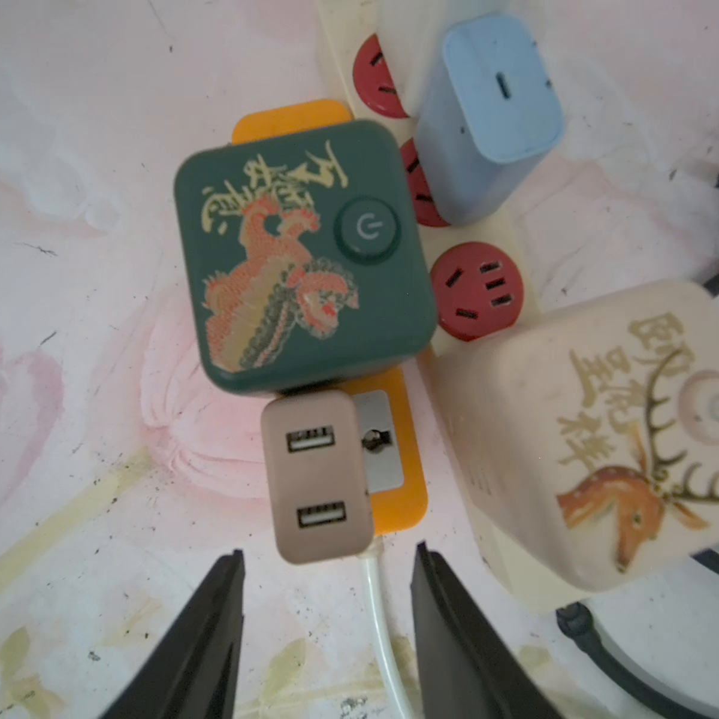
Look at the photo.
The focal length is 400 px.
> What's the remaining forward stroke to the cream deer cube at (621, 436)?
Around 0.9 centimetres.
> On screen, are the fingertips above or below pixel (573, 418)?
Below.
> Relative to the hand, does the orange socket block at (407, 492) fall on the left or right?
Right.
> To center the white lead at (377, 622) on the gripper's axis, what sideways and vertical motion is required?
2.0 centimetres to the right, then 8.5 centimetres down.
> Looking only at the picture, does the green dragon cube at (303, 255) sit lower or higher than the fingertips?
Higher.
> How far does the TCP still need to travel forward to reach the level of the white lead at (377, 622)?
Around 4.1 centimetres.
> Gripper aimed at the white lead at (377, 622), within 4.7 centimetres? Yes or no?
No.
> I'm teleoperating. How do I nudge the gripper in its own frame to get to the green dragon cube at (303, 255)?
0.6 centimetres to the left, then 6.5 centimetres up, then 2.6 centimetres forward.
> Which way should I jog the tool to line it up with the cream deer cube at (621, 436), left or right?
Right.
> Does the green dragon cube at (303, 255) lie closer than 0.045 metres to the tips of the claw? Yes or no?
No.
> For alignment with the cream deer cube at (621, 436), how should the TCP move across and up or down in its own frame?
6.4 centimetres to the right, then 3.2 centimetres up.
